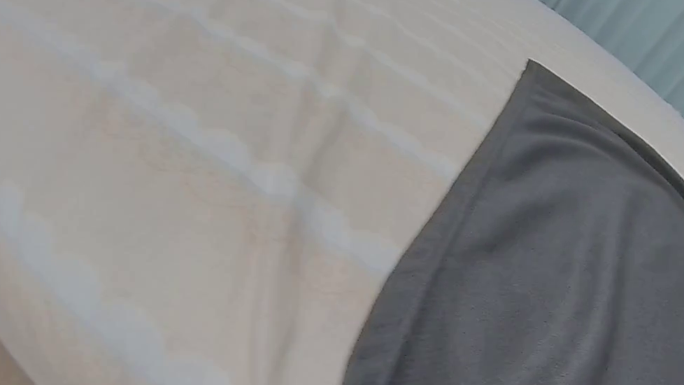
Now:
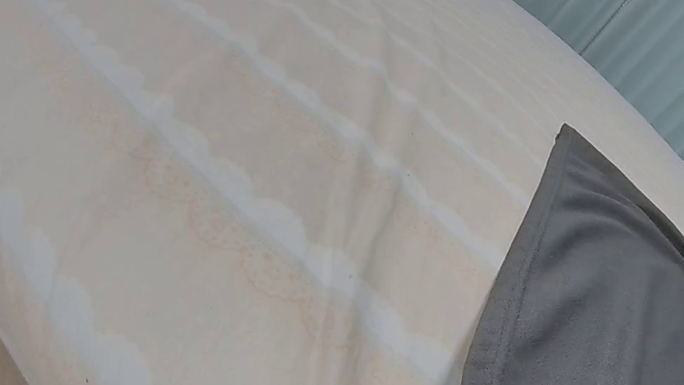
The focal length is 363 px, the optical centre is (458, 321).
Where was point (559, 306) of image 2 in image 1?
[523, 211]
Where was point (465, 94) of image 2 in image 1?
[419, 38]
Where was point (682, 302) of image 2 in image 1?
[667, 220]
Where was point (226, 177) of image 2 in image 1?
[175, 115]
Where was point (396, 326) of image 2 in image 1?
[341, 226]
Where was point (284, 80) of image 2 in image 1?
[231, 37]
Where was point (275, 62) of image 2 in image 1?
[223, 23]
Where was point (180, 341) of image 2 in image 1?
[127, 250]
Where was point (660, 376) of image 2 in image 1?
[646, 284]
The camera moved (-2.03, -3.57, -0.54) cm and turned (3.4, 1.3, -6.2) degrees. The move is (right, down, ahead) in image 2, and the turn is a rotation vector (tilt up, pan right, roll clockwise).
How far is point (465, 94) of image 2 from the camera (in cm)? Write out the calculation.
In image 1: (419, 38)
Lens distortion: too large to triangulate
Estimated depth ≈ 28.4 cm
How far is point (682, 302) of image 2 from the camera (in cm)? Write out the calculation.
In image 1: (667, 220)
Lens distortion: too large to triangulate
Estimated depth ≈ 31.1 cm
